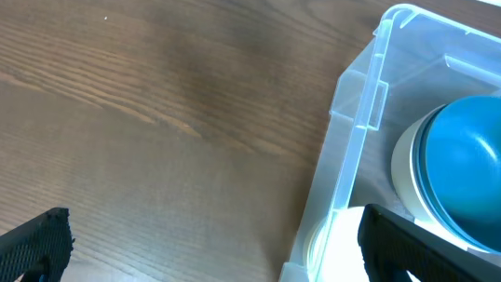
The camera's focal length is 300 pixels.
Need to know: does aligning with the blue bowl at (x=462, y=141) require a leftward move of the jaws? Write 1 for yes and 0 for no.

0

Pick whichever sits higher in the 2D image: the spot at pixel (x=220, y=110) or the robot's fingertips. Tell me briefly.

In the 2D image, the spot at pixel (x=220, y=110) appears higher than the robot's fingertips.

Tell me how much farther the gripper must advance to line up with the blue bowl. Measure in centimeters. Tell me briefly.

The blue bowl: 25.9 centimetres.

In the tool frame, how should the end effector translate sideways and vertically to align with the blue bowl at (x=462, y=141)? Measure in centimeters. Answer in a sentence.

Move the gripper 32.4 centimetres to the right and 12.6 centimetres down.

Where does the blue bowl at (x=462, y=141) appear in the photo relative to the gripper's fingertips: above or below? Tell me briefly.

In the photo, the blue bowl at (x=462, y=141) is above the gripper's fingertips.

